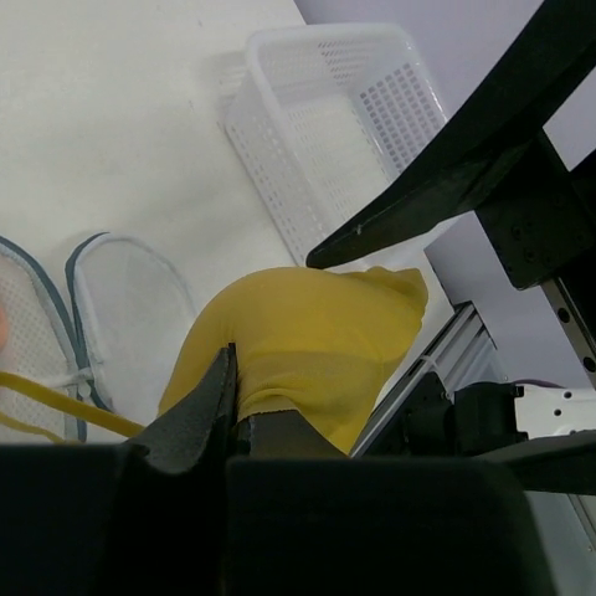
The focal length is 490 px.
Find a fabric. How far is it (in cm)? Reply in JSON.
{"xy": [303, 335], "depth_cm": 13.7}
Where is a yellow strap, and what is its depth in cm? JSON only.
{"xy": [55, 396], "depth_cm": 26.7}
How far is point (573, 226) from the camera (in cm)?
15.8
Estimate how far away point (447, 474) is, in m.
0.032
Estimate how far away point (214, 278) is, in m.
0.475
